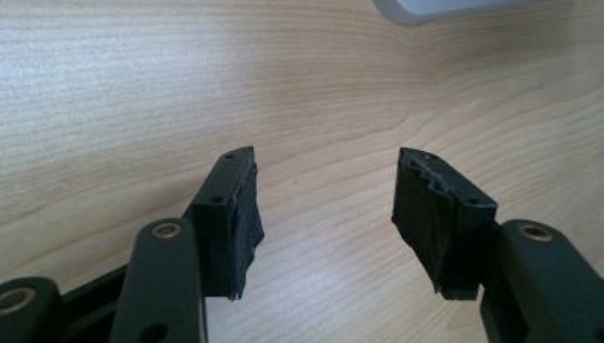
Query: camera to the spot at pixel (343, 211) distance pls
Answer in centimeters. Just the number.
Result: 16.0
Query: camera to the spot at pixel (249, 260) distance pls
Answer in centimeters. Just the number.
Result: 9.7
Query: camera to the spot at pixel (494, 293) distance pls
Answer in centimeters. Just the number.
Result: 7.3
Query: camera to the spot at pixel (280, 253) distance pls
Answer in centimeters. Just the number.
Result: 14.3
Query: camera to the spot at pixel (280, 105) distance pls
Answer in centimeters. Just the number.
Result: 14.1
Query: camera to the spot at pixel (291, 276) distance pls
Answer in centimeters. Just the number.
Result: 14.6
